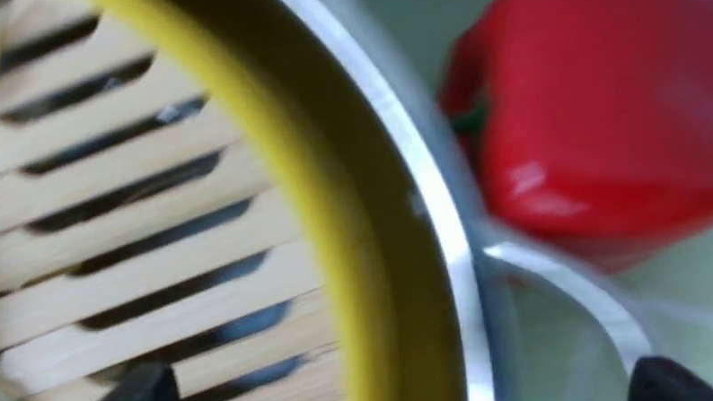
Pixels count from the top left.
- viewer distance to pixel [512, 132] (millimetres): 159
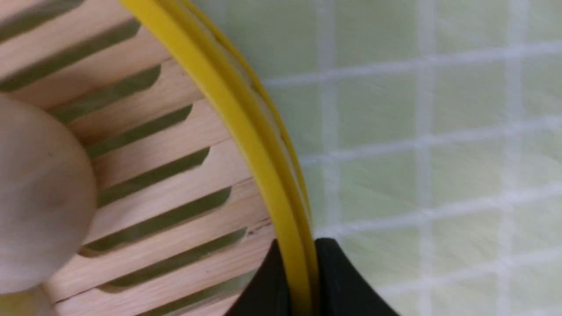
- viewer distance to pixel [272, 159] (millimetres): 78
